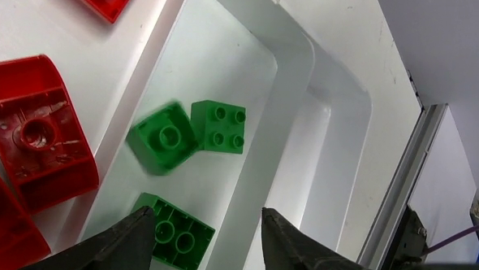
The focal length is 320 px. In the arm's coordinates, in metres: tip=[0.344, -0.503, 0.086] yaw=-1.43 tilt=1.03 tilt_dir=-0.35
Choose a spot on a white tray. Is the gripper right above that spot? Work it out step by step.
White tray: at (236, 50)
Going straight down, the gripper lands at: (165, 206)
Error right in the picture ~ 0.066 m
Error up in the picture ~ 0.108 m
Picture right, in the arm's axes = (cos(yaw), sin(yaw)) = (cos(-1.43), sin(-1.43)) = (0.140, -0.990)
Picture up, in the arm's axes = (-sin(yaw), cos(yaw)) = (0.990, 0.140)
Move = error right * picture right + error up * picture up = 0.066 * (0.140, -0.990) + 0.108 * (0.990, 0.140) = (0.116, -0.050) m
Goal = tip + move = (0.344, -0.503) + (0.116, -0.050) = (0.460, -0.553) m
Length of the move = sqrt(0.116**2 + (-0.050)**2) = 0.126 m
Lined up (within 0.02 m)? 0.126 >= 0.02, so no
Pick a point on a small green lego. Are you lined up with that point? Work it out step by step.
Small green lego: at (162, 141)
Going straight down, the gripper lands at: (165, 206)
Error right in the picture ~ 0.000 m
Error up in the picture ~ 0.037 m
Picture right, in the arm's axes = (cos(yaw), sin(yaw)) = (cos(-1.43), sin(-1.43)) = (0.140, -0.990)
Picture up, in the arm's axes = (-sin(yaw), cos(yaw)) = (0.990, 0.140)
Move = error right * picture right + error up * picture up = 0.000 * (0.140, -0.990) + 0.037 * (0.990, 0.140) = (0.037, 0.005) m
Goal = tip + move = (0.344, -0.503) + (0.037, 0.005) = (0.381, -0.498) m
Length of the move = sqrt(0.037**2 + 0.005**2) = 0.037 m
Lined up (within 0.02 m)? 0.037 >= 0.02, so no
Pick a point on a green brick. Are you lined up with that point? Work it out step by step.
Green brick: at (218, 122)
Going straight down, the gripper lands at: (165, 206)
Error right in the picture ~ 0.038 m
Error up in the picture ~ 0.051 m
Picture right, in the arm's axes = (cos(yaw), sin(yaw)) = (cos(-1.43), sin(-1.43)) = (0.140, -0.990)
Picture up, in the arm's axes = (-sin(yaw), cos(yaw)) = (0.990, 0.140)
Move = error right * picture right + error up * picture up = 0.038 * (0.140, -0.990) + 0.051 * (0.990, 0.140) = (0.056, -0.030) m
Goal = tip + move = (0.344, -0.503) + (0.056, -0.030) = (0.400, -0.533) m
Length of the move = sqrt(0.056**2 + (-0.030)**2) = 0.064 m
Lined up (within 0.02 m)? 0.064 >= 0.02, so no
